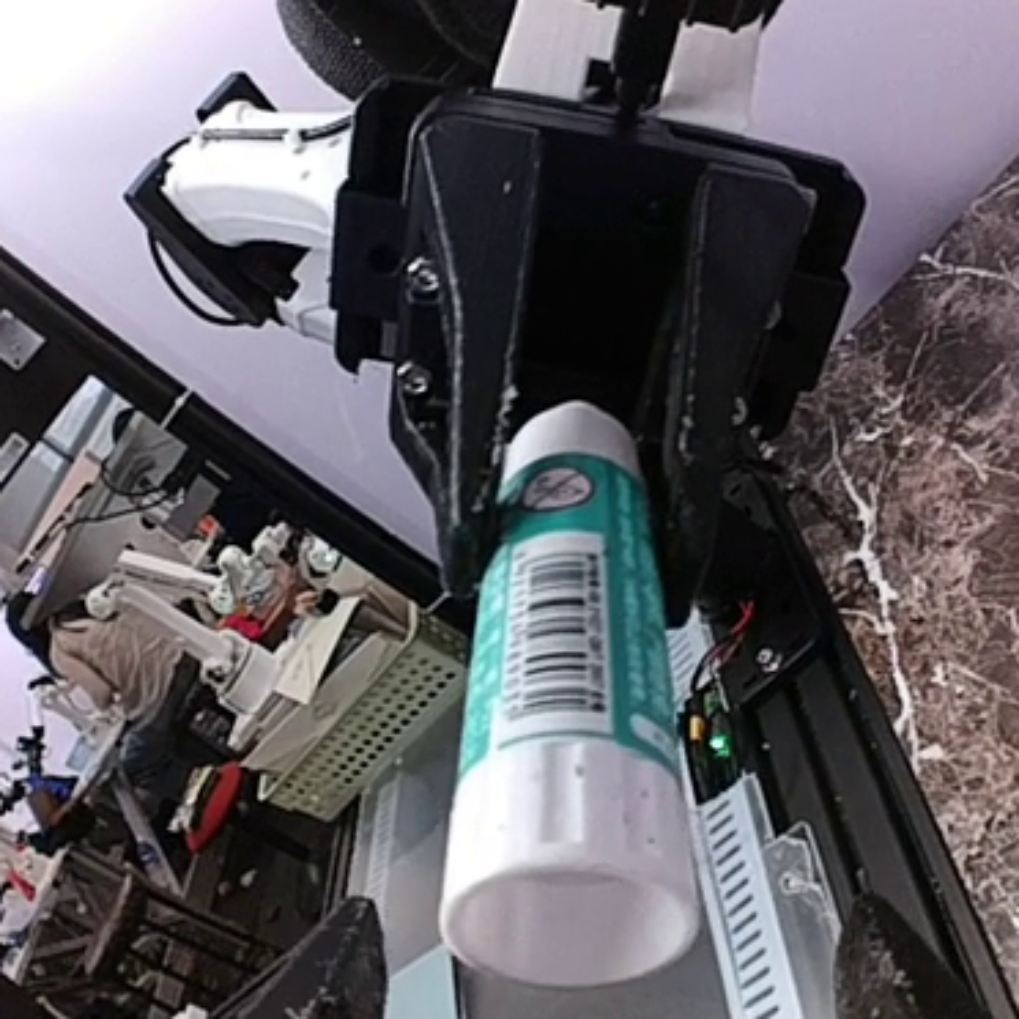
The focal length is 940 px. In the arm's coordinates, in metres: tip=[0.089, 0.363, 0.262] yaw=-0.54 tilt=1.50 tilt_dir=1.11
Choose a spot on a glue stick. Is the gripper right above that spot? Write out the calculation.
Glue stick: at (568, 866)
Going straight down, the gripper lands at: (610, 941)
Gap right in the picture ~ 0.016 m (as if seen from straight overhead; perspective puts the point's pixel left of the landing spot)
Gap up in the picture ~ -0.007 m (as if seen from straight overhead; perspective puts the point's pixel above the landing spot)
Picture right, in the arm's axes = (cos(yaw), sin(yaw)) = (cos(-0.54), sin(-0.54)) = (0.858, -0.514)
Picture up, in the arm's axes = (-sin(yaw), cos(yaw)) = (0.514, 0.858)
Move = gap right * picture right + gap up * picture up = 0.016 * (0.858, -0.514) + (-0.007) * (0.514, 0.858) = (0.010, -0.014) m
Target = tip + move = (0.089, 0.363) + (0.010, -0.014) = (0.099, 0.349) m
Length of the move = sqrt(0.010**2 + (-0.014)**2) = 0.017 m
Lined up (within 0.02 m)? 0.017 < 0.02, so yes
